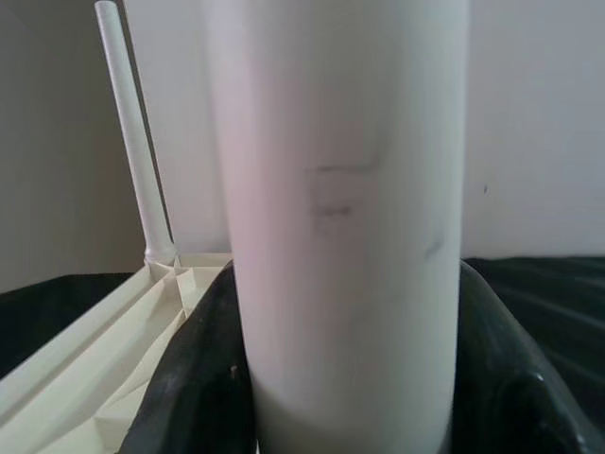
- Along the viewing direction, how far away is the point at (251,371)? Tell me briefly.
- The distance between the lens and the point at (251,371) is 6.2 cm.
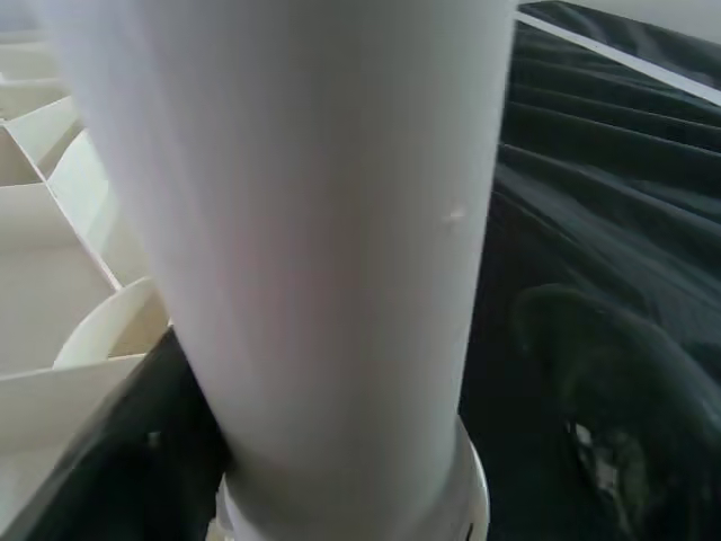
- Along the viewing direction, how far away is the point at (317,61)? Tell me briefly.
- The distance between the lens and the point at (317,61) is 4.0 cm.
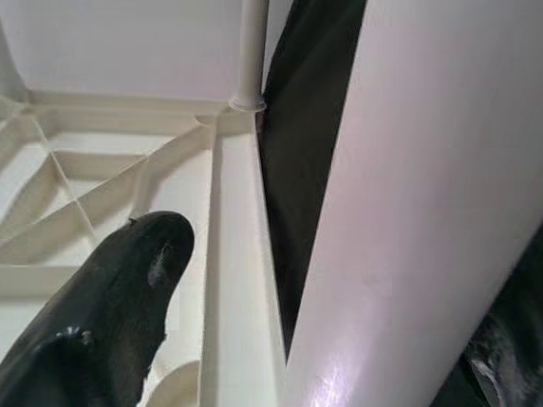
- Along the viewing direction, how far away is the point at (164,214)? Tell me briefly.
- The distance between the lens and the point at (164,214) is 9.1 cm.
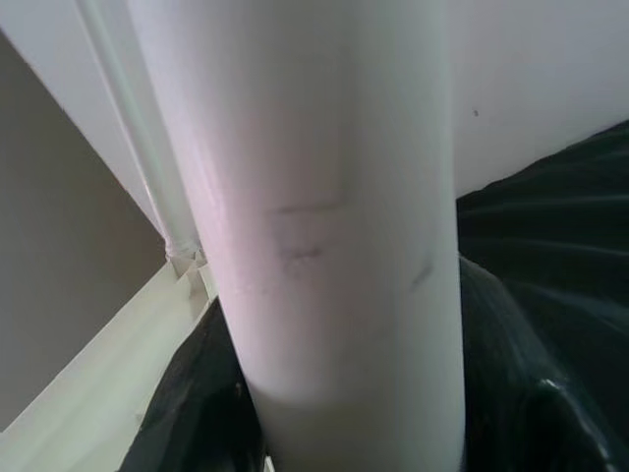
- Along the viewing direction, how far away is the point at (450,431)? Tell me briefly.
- The distance between the lens and the point at (450,431) is 6.0 cm.
